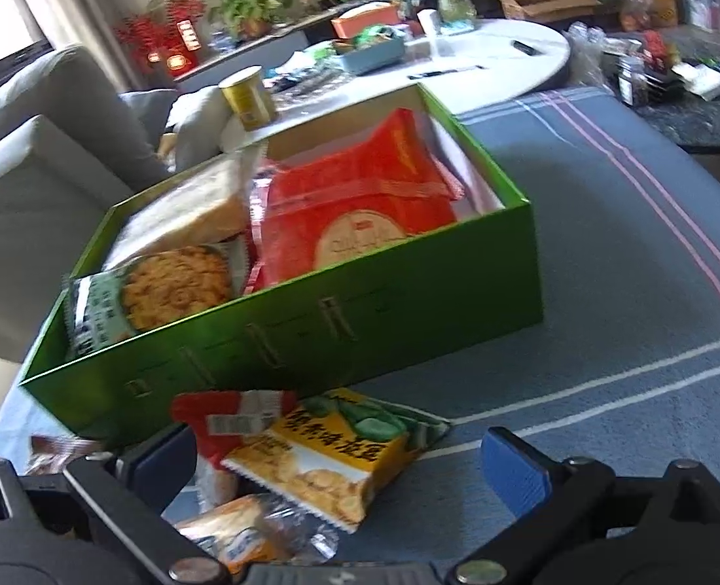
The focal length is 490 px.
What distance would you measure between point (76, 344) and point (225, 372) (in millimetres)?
107

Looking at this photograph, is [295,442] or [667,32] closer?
[295,442]

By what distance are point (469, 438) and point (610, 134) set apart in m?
0.269

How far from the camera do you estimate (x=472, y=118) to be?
41.0 centimetres

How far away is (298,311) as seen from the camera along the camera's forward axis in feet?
0.661

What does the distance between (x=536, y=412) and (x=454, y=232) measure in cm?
8.1

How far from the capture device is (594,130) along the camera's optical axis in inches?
13.11

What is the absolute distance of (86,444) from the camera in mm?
241

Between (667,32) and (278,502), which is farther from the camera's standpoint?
(667,32)

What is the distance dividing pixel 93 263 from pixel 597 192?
35.0 centimetres

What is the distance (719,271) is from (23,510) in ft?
0.928

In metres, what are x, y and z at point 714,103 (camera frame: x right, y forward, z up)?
(0.624, 0.638, 0.337)

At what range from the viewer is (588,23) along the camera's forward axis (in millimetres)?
1819

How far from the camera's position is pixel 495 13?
201.1cm

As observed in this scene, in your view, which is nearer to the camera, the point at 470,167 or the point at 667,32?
the point at 470,167

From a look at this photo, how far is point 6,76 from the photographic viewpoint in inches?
56.78

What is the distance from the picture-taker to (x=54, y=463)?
231mm

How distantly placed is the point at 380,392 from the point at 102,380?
13.8 centimetres

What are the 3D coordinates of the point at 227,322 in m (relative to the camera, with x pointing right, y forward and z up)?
(-0.056, 0.201, -0.012)

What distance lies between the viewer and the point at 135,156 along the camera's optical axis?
2.086 feet

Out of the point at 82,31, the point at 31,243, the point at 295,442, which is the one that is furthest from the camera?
the point at 82,31

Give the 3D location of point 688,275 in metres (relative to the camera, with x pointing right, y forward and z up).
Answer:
(0.167, 0.207, 0.011)

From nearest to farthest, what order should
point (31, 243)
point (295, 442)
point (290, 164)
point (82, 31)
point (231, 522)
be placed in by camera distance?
point (231, 522) < point (295, 442) < point (290, 164) < point (31, 243) < point (82, 31)
